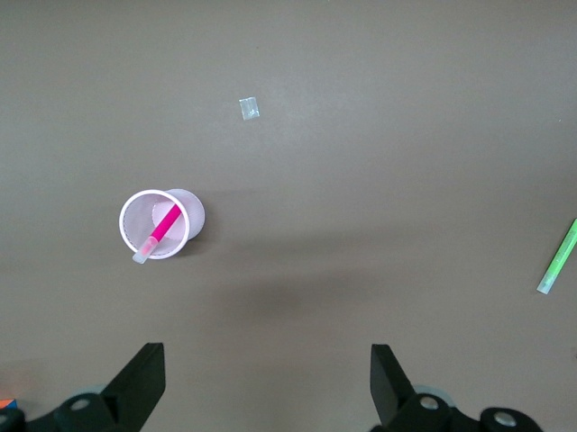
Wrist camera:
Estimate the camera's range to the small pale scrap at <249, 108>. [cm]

I'd say 51.7 centimeters.

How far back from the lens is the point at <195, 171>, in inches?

Maybe 20.9 inches.

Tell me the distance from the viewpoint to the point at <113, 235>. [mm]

Roughly 548 millimeters from the viewpoint.

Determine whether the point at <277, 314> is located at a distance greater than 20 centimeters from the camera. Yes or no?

yes

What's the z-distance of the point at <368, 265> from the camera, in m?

Looks like 0.556 meters.

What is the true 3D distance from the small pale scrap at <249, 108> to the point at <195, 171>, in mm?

roughly 125 millimeters

